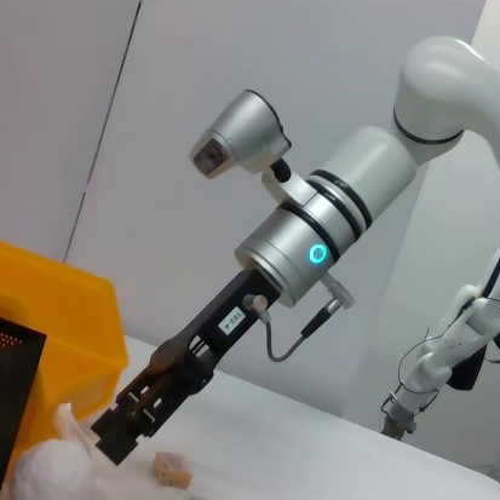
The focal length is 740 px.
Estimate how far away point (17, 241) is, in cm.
92.1
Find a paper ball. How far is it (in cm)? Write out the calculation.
Pixel: (52, 478)
Opposite edges: (12, 478), (92, 478)
Size in the image = 92 − 12 = 80 px
Actual size ≈ 4.9 cm
Depth = focal length × actual size / size in the image = 740 × 4.9 / 80 = 45.3 cm
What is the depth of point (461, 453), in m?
2.369
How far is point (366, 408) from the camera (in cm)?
258.3
